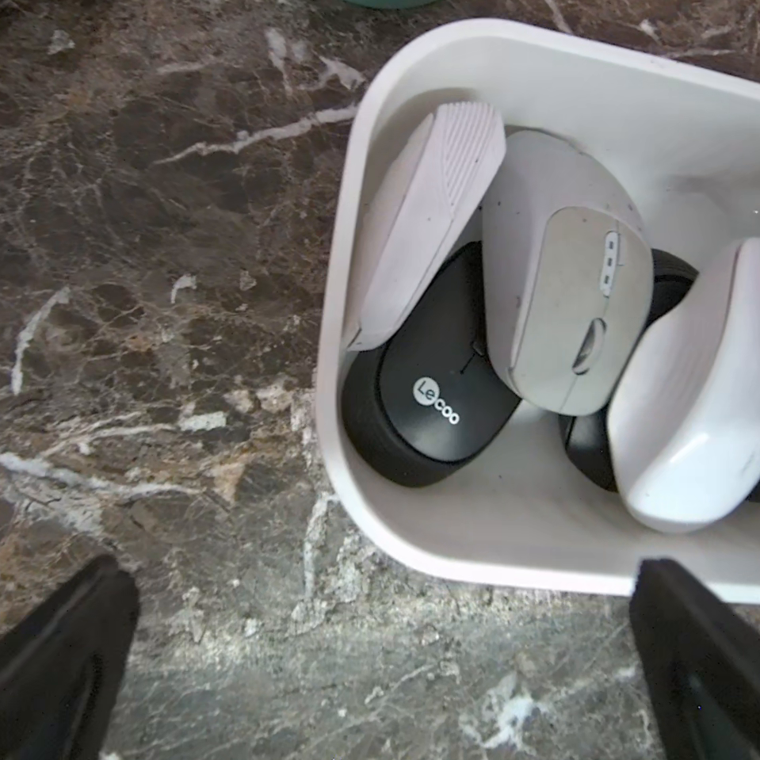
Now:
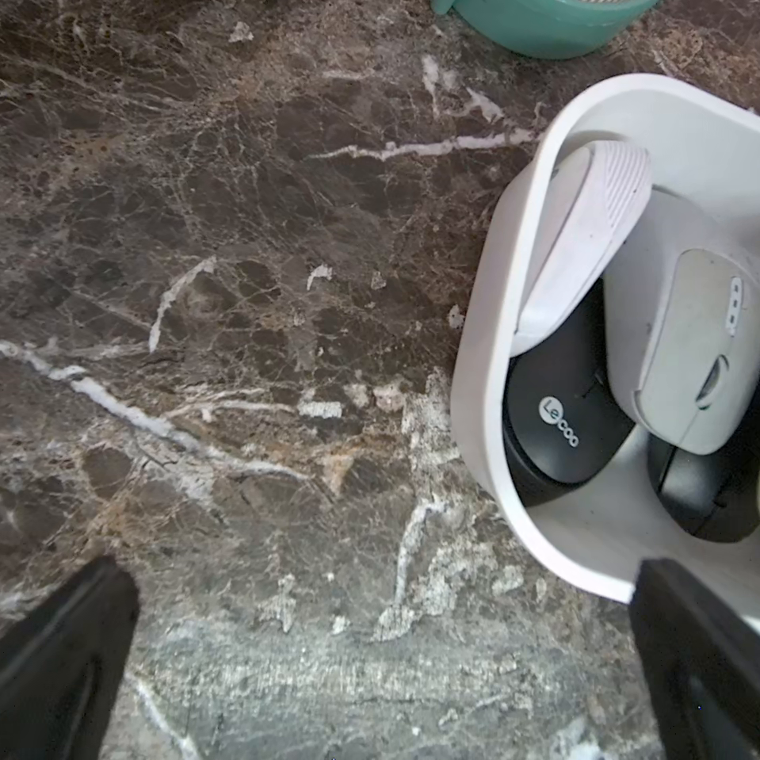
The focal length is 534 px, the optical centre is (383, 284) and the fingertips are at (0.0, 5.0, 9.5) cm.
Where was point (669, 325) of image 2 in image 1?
[539, 295]
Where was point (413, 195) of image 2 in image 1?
[274, 184]
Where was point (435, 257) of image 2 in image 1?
[306, 245]
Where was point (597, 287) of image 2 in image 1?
[465, 260]
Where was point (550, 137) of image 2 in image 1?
[361, 112]
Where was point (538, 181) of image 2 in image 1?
[351, 167]
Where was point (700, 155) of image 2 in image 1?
[562, 94]
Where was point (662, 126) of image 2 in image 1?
[511, 71]
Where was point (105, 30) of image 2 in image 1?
out of view
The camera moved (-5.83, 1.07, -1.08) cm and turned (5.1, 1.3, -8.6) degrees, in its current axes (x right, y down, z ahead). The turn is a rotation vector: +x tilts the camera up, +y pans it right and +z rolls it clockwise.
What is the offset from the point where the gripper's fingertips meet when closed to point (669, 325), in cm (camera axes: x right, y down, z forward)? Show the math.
Same point in image 1: (539, 295)
Lens distortion: small
Without the rotation = (539, 295) rotated by (-5.1, -1.3, 8.6) degrees = (520, 365)
Shift in x = 520 - 669 = -149 px
Pixels from centre = 520 - 383 = 137 px
Depth = (focal length · move right - pixels from centre · move ahead) / shift = (534 · (-5.83) - 137 · (-1.08)) / (-149) = (-3113.22 - (-147.96)) / (-149) = -2965.26 / (-149) = 19.9 cm
Right of the camera = (x - centre x) · depth / focal length = (669 - 383) · 19.9 / 534 = 10.7 cm
Down from the camera = (y - centre y) · depth / focal length = (325 - 284) · 19.9 / 534 = 1.5 cm
From the fingertips = (right, down, depth) - fingertips = (10.7, 1.5, 19.9) - (0.0, 5.0, 9.5) = (10.7, -3.5, 10.4) cm
Between the fingers? no
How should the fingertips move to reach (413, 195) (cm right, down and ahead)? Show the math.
Same point in image 1: (274, 184)
Lens distortion: small
Without the rotation = (274, 184) rotated by (-5.1, -1.3, 8.6) degrees = (275, 216)
Shift in x = 275 - 413 = -138 px
Pixels from centre = 275 - 383 = -108 px
Depth = (focal length · move right - pixels from centre · move ahead) / shift = (534 · (-5.83) - (-108) · (-1.08)) / (-138) = (-3113.22 - 116.64) / (-138) = -3229.86 / (-138) = 23.4 cm
Right of the camera ≈ 1.3 cm
Down from the camera ≈ -3.7 cm
From the fingertips = (right, down, depth) - fingertips = (1.3, -3.7, 23.4) - (0.0, 5.0, 9.5) = (1.3, -8.7, 13.9) cm
Between the fingers? no
